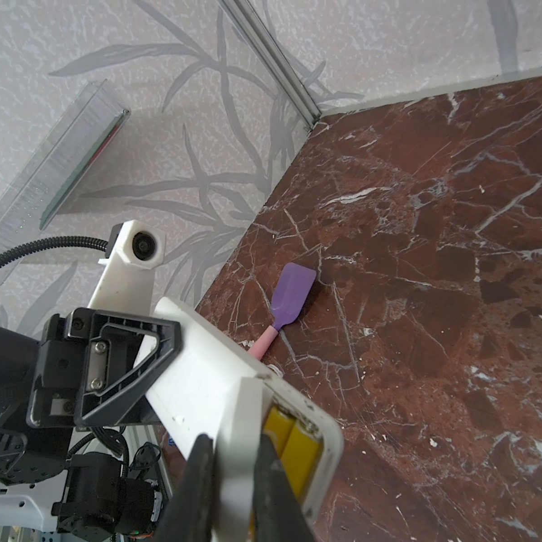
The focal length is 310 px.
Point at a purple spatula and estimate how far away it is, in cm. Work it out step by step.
Location: (299, 277)
Endpoints: (264, 354), (302, 266)
Size in pixels = √((302 − 264)² + (354 − 266)²) = 96 px
Actual size ≈ 13.8 cm
Distance = focal length × actual size / size in pixels = 310 × 13.8 / 96 = 44.6 cm
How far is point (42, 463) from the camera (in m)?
0.257
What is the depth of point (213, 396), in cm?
13.2
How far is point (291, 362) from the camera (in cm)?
42.9
